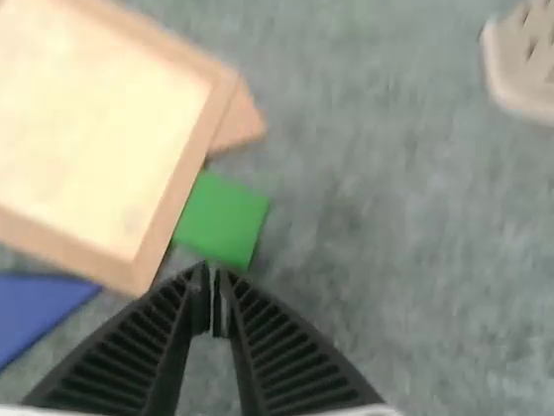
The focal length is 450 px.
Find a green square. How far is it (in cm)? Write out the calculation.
Pixel: (222, 219)
Endpoints: (185, 205), (259, 235)
Apparent size = √((259 − 185)² + (235 − 205)²) = 80 px
True size ≈ 3.5 cm
Distance from the camera = focal length × true size ÷ apparent size = 450 × 3.5 ÷ 80 = 19.7 cm
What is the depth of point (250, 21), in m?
0.245
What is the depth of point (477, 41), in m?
0.297
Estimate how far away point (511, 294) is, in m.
0.240
